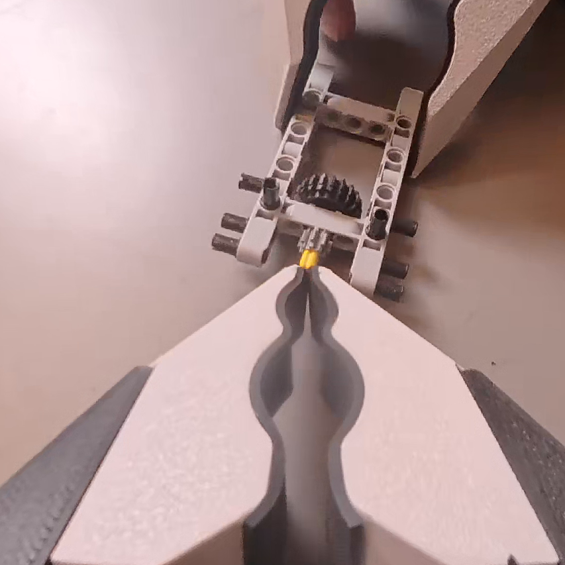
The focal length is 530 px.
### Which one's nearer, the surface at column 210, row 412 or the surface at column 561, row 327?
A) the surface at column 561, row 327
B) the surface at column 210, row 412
B)

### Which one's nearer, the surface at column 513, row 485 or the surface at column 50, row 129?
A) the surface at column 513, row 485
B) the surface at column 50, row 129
A)

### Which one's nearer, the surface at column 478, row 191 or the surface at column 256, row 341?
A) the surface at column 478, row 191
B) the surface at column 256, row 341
B)

